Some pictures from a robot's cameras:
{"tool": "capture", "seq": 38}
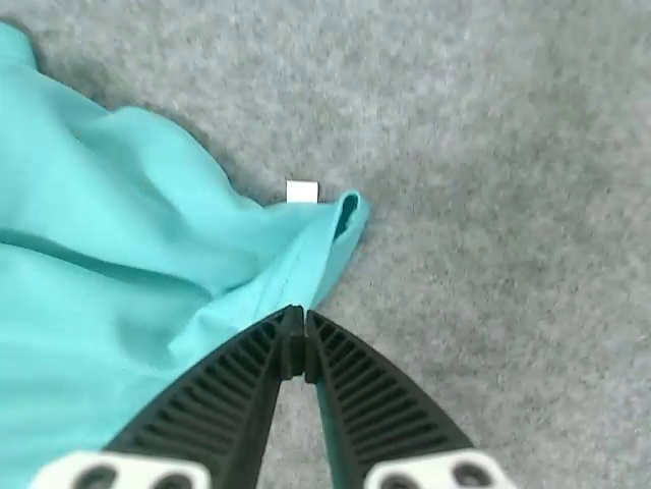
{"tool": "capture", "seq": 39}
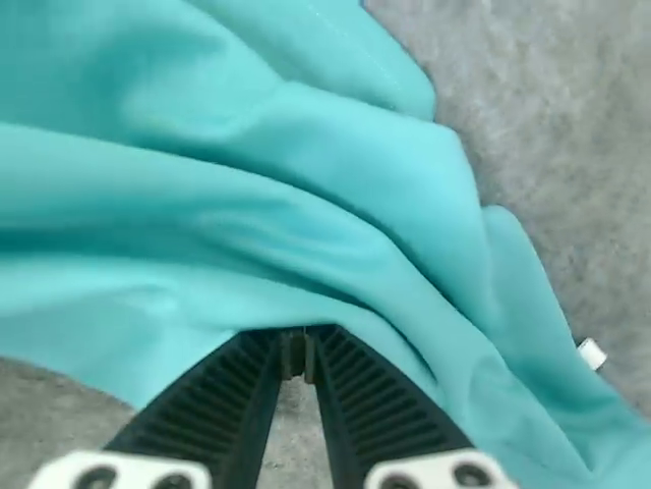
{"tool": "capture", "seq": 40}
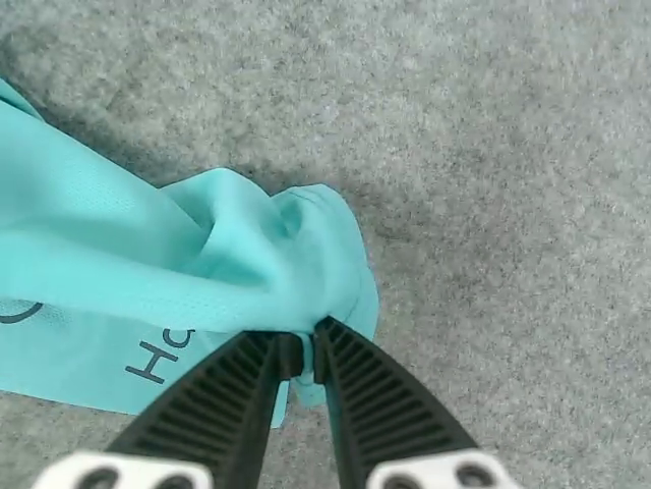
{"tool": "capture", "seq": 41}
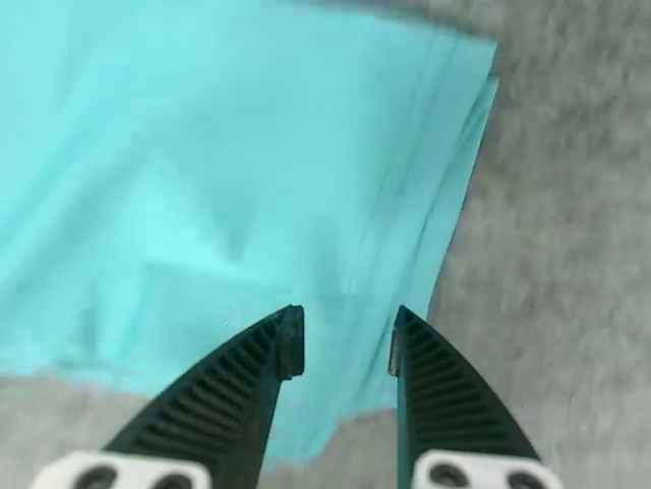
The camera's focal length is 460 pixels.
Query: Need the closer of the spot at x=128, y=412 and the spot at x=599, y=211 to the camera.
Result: spot at x=599, y=211
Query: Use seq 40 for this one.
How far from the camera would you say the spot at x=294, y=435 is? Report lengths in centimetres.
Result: 25.0
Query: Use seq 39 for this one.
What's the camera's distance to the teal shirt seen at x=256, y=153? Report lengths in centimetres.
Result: 13.5
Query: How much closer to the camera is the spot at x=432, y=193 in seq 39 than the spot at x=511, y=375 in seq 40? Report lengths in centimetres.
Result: 14.7
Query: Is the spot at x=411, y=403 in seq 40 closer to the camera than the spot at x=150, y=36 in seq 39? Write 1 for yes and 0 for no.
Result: 1
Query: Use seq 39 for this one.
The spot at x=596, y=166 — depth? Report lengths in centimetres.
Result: 16.9
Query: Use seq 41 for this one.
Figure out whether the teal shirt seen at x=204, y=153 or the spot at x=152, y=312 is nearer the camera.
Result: teal shirt seen at x=204, y=153
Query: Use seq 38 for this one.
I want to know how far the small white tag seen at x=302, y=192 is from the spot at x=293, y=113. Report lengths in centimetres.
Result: 3.4
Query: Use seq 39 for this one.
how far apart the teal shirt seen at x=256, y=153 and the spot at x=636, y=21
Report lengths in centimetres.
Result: 13.8
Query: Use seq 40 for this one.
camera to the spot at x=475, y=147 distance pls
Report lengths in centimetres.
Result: 25.9
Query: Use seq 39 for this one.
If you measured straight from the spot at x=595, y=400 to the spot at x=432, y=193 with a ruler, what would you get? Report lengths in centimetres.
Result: 11.1
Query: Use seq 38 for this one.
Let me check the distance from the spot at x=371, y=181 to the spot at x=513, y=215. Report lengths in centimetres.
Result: 6.9
